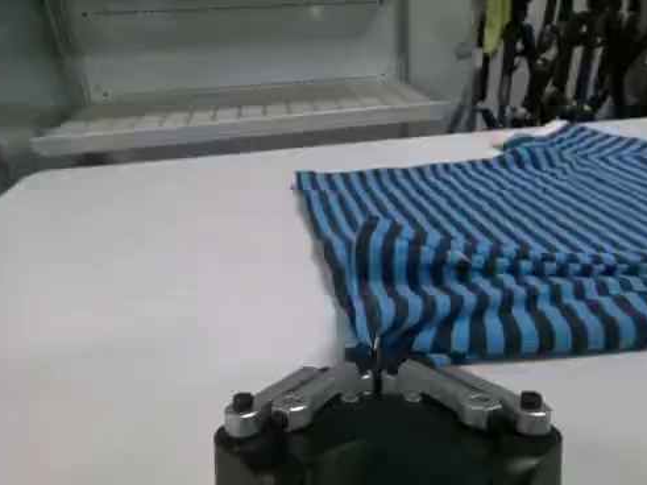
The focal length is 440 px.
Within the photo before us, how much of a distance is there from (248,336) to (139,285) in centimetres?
10.5

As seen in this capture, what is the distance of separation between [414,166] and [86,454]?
1.254ft

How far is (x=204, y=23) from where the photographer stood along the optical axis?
118.8 cm

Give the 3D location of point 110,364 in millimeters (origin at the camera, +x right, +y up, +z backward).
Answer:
(-117, -67, -244)

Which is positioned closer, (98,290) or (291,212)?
(98,290)

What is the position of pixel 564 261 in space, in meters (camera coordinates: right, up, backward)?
(0.158, -0.013, -0.276)

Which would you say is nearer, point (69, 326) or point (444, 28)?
point (69, 326)

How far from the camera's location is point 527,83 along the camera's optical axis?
1068 mm

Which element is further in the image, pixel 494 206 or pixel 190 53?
pixel 190 53

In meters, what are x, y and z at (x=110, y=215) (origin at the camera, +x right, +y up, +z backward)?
(-0.201, 0.025, -0.420)

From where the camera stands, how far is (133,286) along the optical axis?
31.1 centimetres

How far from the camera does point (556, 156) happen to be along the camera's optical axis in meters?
0.470

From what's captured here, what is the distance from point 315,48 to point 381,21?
0.674ft

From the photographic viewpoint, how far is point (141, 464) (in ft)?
0.619

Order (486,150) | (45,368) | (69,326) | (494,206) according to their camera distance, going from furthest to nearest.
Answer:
1. (486,150)
2. (494,206)
3. (69,326)
4. (45,368)

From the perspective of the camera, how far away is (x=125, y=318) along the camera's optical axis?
11.01 inches

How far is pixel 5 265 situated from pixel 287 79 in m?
1.070

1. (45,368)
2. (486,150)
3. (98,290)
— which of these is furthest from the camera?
(486,150)

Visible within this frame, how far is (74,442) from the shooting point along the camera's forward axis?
0.201 metres

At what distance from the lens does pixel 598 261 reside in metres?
0.272

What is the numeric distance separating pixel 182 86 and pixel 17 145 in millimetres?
480

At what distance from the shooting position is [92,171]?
536mm

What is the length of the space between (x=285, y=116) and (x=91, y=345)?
78.9cm
